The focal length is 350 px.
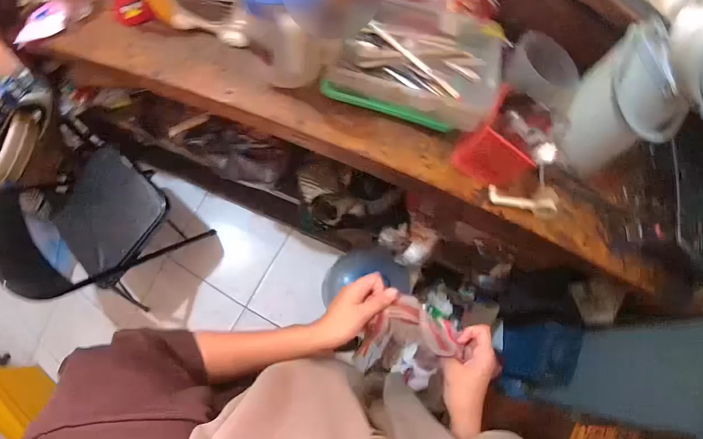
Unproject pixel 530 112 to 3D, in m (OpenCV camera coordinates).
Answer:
(0.289, -0.161, 0.481)

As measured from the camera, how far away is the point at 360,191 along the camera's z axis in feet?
2.935

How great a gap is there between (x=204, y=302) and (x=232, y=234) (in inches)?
12.97

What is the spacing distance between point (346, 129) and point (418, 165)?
136mm

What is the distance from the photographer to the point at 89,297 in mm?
1311

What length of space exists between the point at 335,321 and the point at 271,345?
0.084 meters

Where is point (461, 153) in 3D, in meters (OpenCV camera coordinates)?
(0.196, -0.113, 0.584)

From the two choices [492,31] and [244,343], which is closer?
[244,343]

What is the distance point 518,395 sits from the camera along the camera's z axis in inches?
50.83

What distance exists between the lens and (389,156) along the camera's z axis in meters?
0.573

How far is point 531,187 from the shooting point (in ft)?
2.009

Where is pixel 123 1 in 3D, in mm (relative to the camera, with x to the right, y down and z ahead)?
(-501, -493, 545)

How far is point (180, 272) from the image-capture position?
4.568ft

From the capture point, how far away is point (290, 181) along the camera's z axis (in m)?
0.932

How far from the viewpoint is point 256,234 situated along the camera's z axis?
1429 mm

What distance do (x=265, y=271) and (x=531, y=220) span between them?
1115 millimetres

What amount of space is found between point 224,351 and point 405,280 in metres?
0.884

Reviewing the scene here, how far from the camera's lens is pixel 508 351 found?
1390mm

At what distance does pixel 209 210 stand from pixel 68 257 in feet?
2.447
